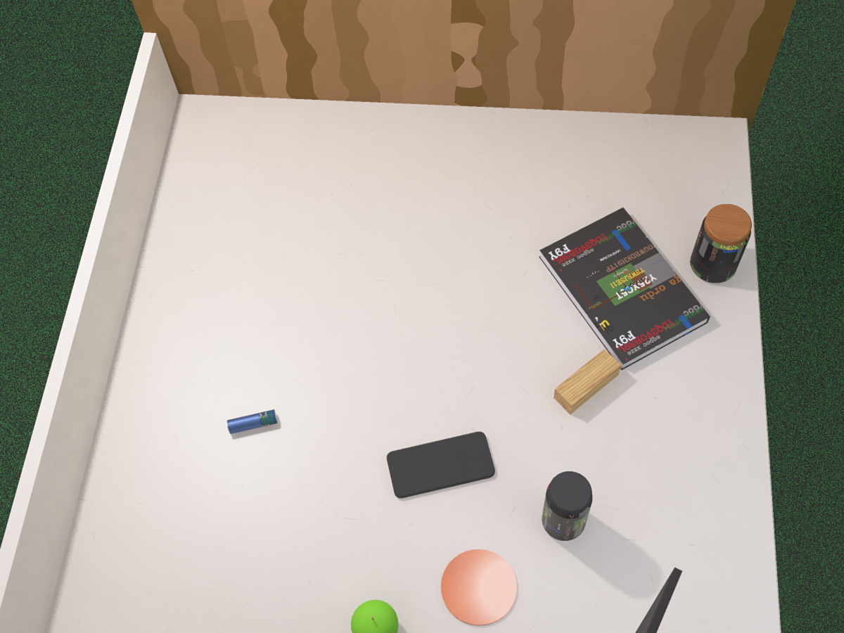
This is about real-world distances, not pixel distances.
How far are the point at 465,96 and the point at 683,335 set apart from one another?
1.791 ft

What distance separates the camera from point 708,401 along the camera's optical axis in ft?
5.109

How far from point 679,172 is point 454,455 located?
0.610 metres

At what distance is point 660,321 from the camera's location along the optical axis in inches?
62.95

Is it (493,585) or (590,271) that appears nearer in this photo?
(493,585)

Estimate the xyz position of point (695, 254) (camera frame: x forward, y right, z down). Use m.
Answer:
(1.626, 0.411, -0.093)

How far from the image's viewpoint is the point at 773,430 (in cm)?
244.5

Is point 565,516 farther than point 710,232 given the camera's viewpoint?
No

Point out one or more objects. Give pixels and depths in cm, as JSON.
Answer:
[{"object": "battery", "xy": [252, 421], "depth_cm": 155.1}]

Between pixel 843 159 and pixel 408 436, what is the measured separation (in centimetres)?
175.8

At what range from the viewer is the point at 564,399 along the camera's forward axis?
1538 millimetres

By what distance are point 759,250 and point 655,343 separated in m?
1.213

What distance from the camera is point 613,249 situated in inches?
65.40

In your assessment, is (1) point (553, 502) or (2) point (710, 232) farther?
(2) point (710, 232)

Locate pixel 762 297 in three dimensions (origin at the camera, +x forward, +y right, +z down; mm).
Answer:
(2607, 823, -45)

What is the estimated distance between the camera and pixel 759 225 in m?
2.704

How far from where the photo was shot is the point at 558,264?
1.653 meters

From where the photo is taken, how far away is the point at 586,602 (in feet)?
4.688
